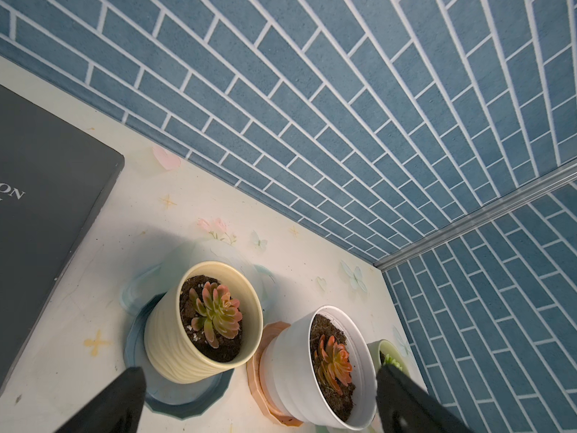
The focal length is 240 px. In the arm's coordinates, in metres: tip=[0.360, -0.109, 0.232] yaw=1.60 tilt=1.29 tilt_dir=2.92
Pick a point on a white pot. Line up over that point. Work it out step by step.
White pot: pixel (288, 377)
Going straight down, the gripper lands at: (103, 421)
Offset right in the image ~ 0.164 m
Offset up in the image ~ 0.041 m
Image right, in the arm's axes = (cos(yaw), sin(yaw)) = (cos(1.60), sin(1.60)) = (-0.029, 1.000)
Image up, in the arm's axes = (-sin(yaw), cos(yaw)) = (-1.000, -0.029)
Move = offset right * image right + offset up * image up = 0.164 * (-0.029, 1.000) + 0.041 * (-1.000, -0.029) = (-0.046, 0.163) m
Target = tip + move = (0.360, -0.109) + (-0.046, 0.163) = (0.314, 0.054) m
Length of the move = sqrt((-0.046)**2 + 0.163**2) = 0.169 m
Lined up already (within 0.02 m)? 0.169 >= 0.02, so no
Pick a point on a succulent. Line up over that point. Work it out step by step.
Succulent: pixel (218, 309)
Going straight down, the gripper lands at: (103, 421)
Offset right in the image ~ 0.053 m
Offset up in the image ~ 0.084 m
Image right, in the arm's axes = (cos(yaw), sin(yaw)) = (cos(1.60), sin(1.60)) = (-0.029, 1.000)
Image up, in the arm's axes = (-sin(yaw), cos(yaw)) = (-1.000, -0.029)
Move = offset right * image right + offset up * image up = 0.053 * (-0.029, 1.000) + 0.084 * (-1.000, -0.029) = (-0.086, 0.051) m
Target = tip + move = (0.360, -0.109) + (-0.086, 0.051) = (0.274, -0.058) m
Length of the move = sqrt((-0.086)**2 + 0.051**2) = 0.100 m
Lined up already (within 0.02 m)? 0.100 >= 0.02, so no
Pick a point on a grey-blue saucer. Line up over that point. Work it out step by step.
Grey-blue saucer: pixel (182, 402)
Going straight down, the gripper lands at: (103, 421)
Offset right in the image ~ 0.074 m
Offset up in the image ~ 0.020 m
Image right, in the arm's axes = (cos(yaw), sin(yaw)) = (cos(1.60), sin(1.60)) = (-0.029, 1.000)
Image up, in the arm's axes = (-sin(yaw), cos(yaw)) = (-1.000, -0.029)
Move = offset right * image right + offset up * image up = 0.074 * (-0.029, 1.000) + 0.020 * (-1.000, -0.029) = (-0.022, 0.073) m
Target = tip + move = (0.360, -0.109) + (-0.022, 0.073) = (0.338, -0.036) m
Length of the move = sqrt((-0.022)**2 + 0.073**2) = 0.076 m
Lined up already (within 0.02 m)? 0.076 >= 0.02, so no
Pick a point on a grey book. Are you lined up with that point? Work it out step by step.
Grey book: pixel (19, 176)
Going straight down, the gripper lands at: (103, 421)
Offset right in the image ~ -0.162 m
Offset up in the image ~ 0.183 m
Image right, in the arm's axes = (cos(yaw), sin(yaw)) = (cos(1.60), sin(1.60)) = (-0.029, 1.000)
Image up, in the arm's axes = (-sin(yaw), cos(yaw)) = (-1.000, -0.029)
Move = offset right * image right + offset up * image up = -0.162 * (-0.029, 1.000) + 0.183 * (-1.000, -0.029) = (-0.178, -0.167) m
Target = tip + move = (0.360, -0.109) + (-0.178, -0.167) = (0.182, -0.276) m
Length of the move = sqrt((-0.178)**2 + (-0.167)**2) = 0.244 m
Lined up (within 0.02 m)? 0.244 >= 0.02, so no
